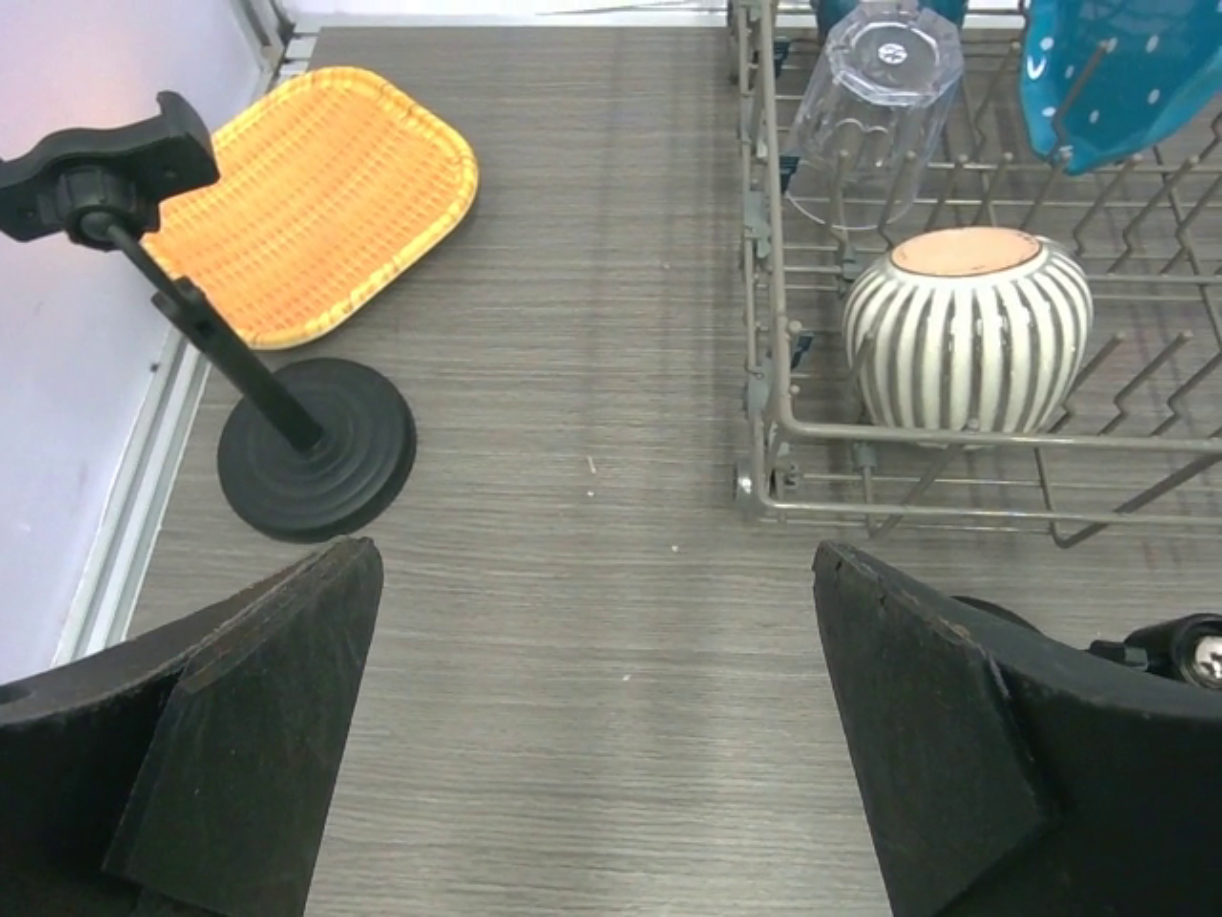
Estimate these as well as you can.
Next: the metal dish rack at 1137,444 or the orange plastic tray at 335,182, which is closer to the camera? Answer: metal dish rack
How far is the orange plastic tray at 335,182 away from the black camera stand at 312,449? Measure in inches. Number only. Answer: 8.1
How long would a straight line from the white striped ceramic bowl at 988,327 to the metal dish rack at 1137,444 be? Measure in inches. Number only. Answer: 2.9
